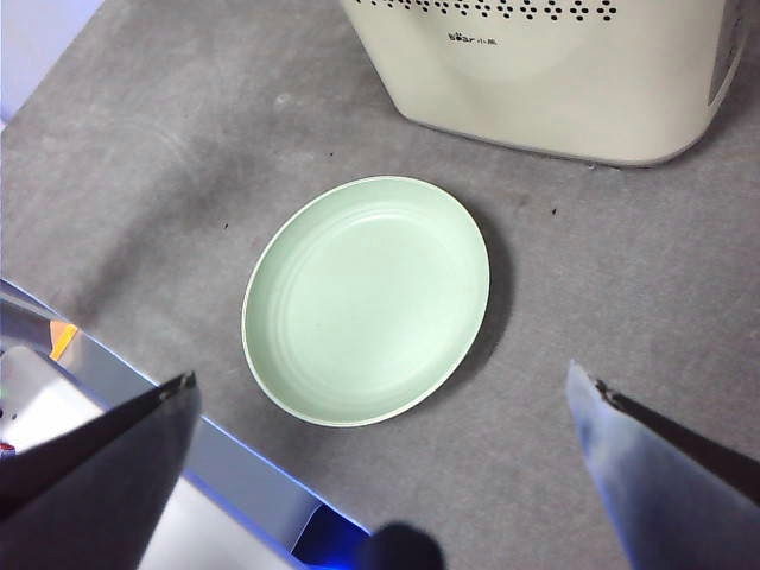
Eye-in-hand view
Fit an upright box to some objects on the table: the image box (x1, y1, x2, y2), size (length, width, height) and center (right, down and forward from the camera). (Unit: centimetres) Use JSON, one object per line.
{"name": "light green plate", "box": [242, 177, 489, 426], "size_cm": [19.2, 17.9, 2.8], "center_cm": [-1.2, 0.9, 40.5]}

